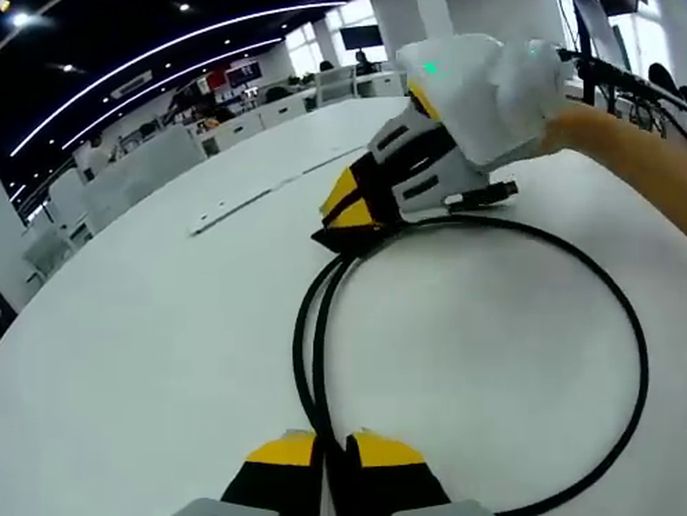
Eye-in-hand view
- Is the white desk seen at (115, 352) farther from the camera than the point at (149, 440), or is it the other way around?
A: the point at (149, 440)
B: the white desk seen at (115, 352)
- B
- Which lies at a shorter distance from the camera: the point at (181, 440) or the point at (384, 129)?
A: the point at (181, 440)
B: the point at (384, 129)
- A
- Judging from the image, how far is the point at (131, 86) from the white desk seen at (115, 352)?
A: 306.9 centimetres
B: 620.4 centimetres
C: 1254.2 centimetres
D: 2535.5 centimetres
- B
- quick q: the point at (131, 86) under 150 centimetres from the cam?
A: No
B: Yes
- A
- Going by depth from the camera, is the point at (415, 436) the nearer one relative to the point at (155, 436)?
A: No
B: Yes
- B
